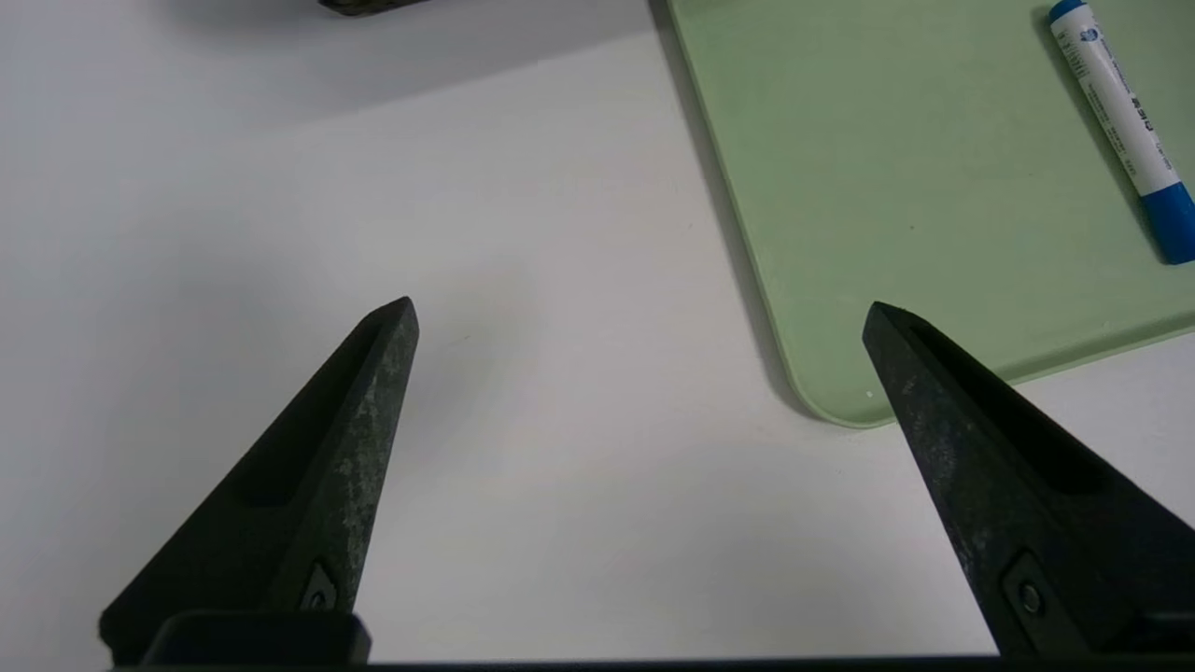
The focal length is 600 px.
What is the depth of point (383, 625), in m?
0.283
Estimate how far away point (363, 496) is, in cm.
9.3
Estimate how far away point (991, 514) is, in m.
0.083
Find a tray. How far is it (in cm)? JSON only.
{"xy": [839, 186], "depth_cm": 30.6}
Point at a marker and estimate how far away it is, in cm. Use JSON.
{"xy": [1120, 122], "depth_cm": 29.6}
